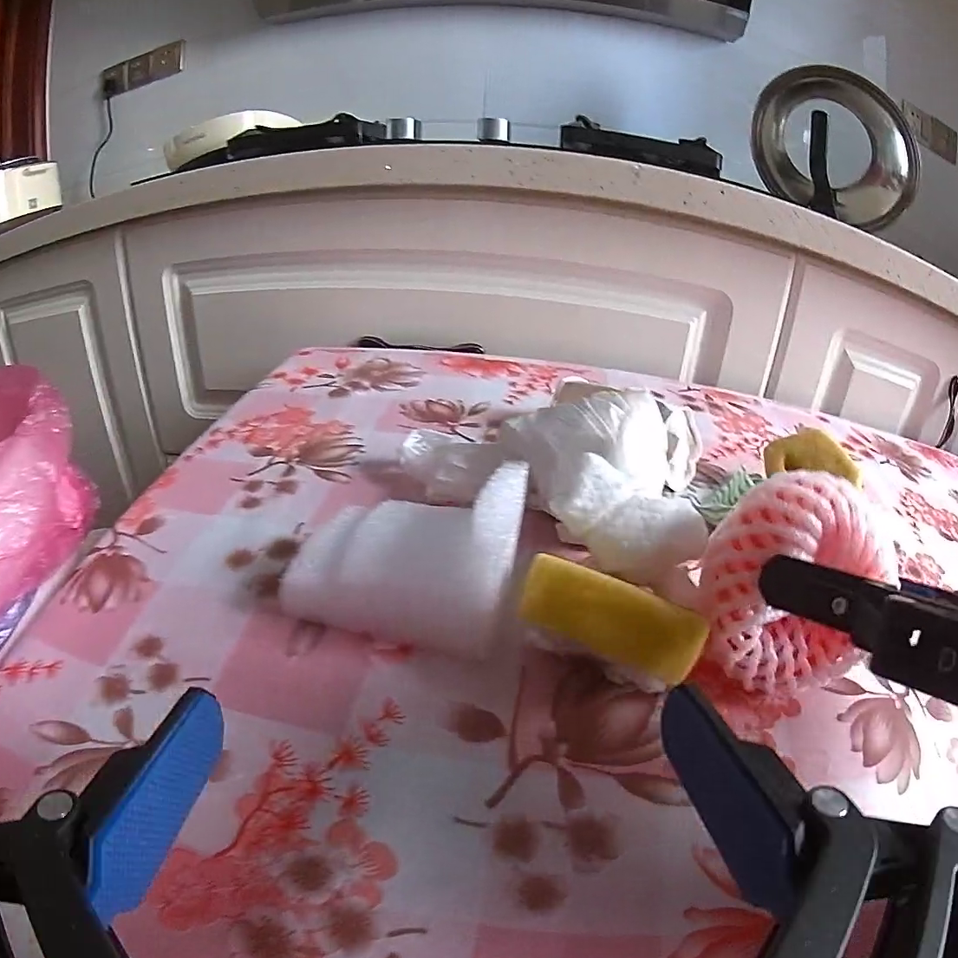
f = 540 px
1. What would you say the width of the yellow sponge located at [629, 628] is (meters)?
0.027
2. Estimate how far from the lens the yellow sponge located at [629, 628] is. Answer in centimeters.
16.9
